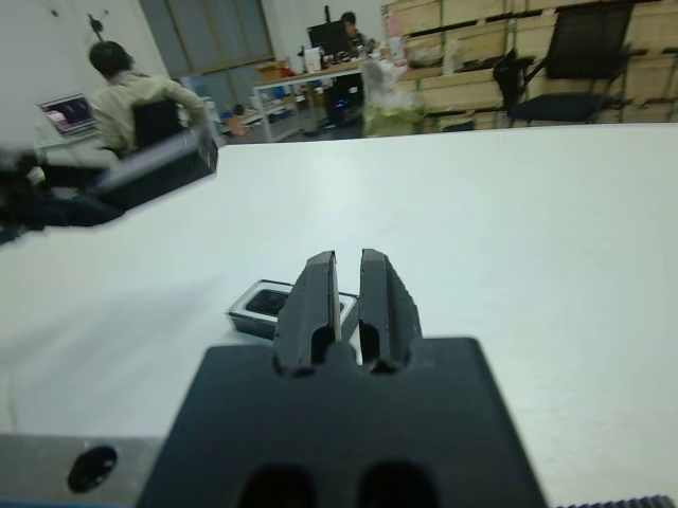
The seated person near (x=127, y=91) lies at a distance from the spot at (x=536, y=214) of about two hundred thirteen centimetres.
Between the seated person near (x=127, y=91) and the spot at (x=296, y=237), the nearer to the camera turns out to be the spot at (x=296, y=237).
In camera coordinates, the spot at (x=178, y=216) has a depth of fifty-three centimetres.
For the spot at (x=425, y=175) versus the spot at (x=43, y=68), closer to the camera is the spot at (x=425, y=175).
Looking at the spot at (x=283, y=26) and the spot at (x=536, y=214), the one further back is the spot at (x=283, y=26).
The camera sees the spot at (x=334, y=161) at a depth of sixty-two centimetres.
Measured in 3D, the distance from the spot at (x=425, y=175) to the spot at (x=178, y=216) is forty-one centimetres.
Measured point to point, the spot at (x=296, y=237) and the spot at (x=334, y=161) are twenty-nine centimetres apart.
